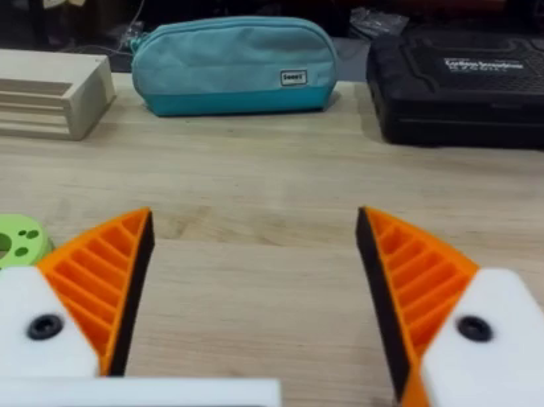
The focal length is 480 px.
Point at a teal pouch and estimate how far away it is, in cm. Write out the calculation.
Pixel: (236, 64)
Edges: (131, 69), (337, 61)
Apparent span = √((337 - 131)² + (69 - 61)²) = 206 px
Physical span ≈ 23.8 cm
Depth = focal length · physical span / apparent span = 480 · 23.8 / 206 = 55.5 cm
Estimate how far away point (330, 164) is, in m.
0.492
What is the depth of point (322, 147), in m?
0.516
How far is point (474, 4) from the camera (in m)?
1.259
